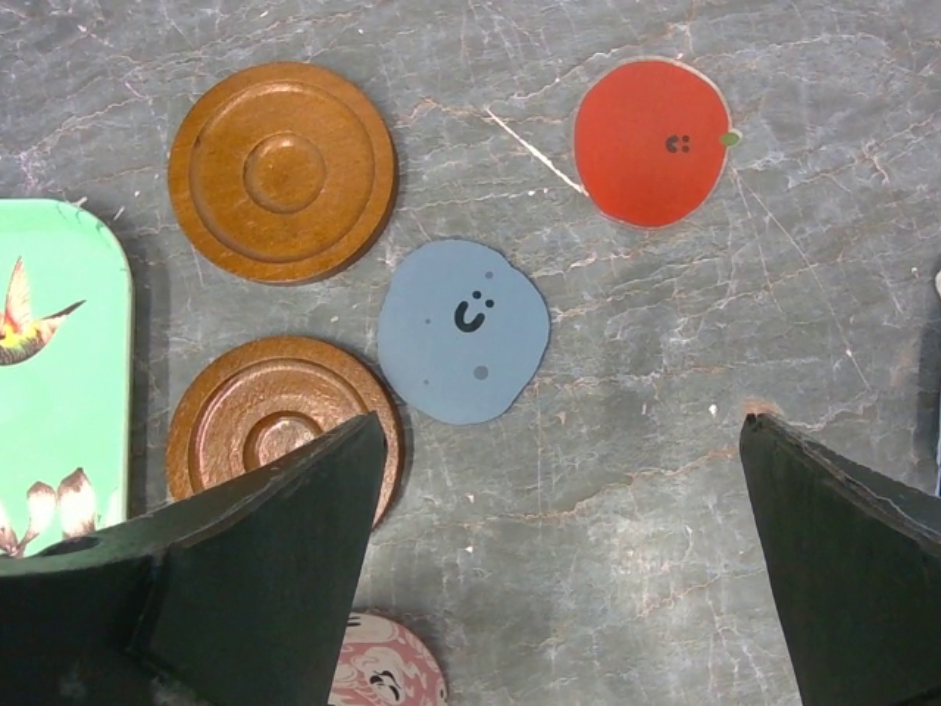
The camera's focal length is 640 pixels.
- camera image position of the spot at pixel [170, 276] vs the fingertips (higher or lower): Higher.
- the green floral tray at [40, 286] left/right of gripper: Left.
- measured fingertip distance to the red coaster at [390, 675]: 160 millimeters.
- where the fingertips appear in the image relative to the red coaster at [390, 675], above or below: Above.
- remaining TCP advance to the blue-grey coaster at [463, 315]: 128 millimeters.
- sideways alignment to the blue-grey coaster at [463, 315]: Left by 49 millimeters.
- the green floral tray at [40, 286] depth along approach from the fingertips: 138 millimeters.
